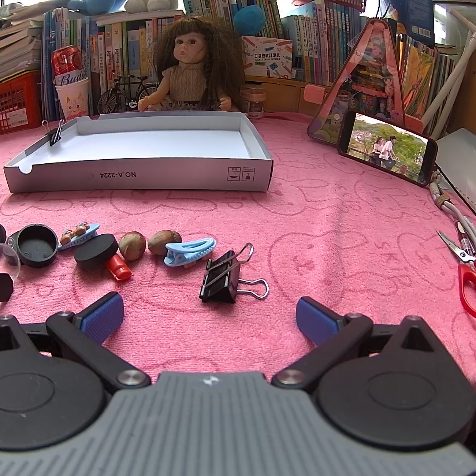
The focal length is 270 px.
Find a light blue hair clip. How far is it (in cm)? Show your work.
Position in the image: (179, 253)
Opposite edges: (165, 257), (212, 250)
Size in the image = sqrt((212 - 165)^2 + (257 - 250)^2) = 48 px
Real size: about 3.3 cm
Depth = focal length * real size / size in the image = 270 * 3.3 / 48 = 18.6 cm
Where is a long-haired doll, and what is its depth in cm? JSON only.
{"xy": [200, 55], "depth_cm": 44.0}
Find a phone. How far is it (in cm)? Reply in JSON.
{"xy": [368, 139], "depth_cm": 36.4}
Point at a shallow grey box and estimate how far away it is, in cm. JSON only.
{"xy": [165, 149], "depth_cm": 36.2}
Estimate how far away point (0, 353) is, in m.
0.052
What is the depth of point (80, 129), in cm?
43.0
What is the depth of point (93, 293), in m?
0.162
